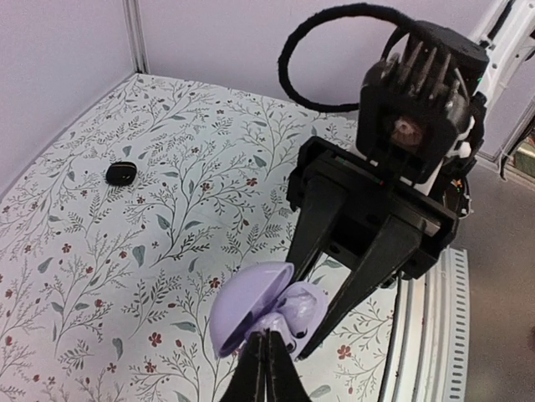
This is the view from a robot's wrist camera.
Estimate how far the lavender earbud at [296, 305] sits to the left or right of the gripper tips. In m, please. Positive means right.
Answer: 0.012
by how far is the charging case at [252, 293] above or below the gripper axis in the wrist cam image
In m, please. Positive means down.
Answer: -0.010
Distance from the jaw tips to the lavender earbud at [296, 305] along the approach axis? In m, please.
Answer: 0.015
